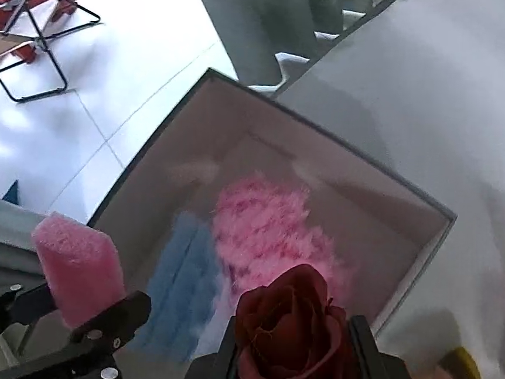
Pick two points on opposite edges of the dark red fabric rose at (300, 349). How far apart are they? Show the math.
Physical size ≈ 3.0 cm
Edge pixels: (238, 364), (349, 339)
Size in pixels = √((349 - 238)² + (364 - 339)²) = 114 px
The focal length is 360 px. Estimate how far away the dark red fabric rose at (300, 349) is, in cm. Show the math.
Depth = focal length · physical size / size in pixels = 360 · 3.0 / 114 = 9.5 cm
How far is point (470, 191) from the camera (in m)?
0.282
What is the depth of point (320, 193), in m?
0.296
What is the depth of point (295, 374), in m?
0.090
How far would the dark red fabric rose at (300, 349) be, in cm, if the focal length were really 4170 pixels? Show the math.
Depth = focal length · physical size / size in pixels = 4170 · 3.0 / 114 = 109.7 cm
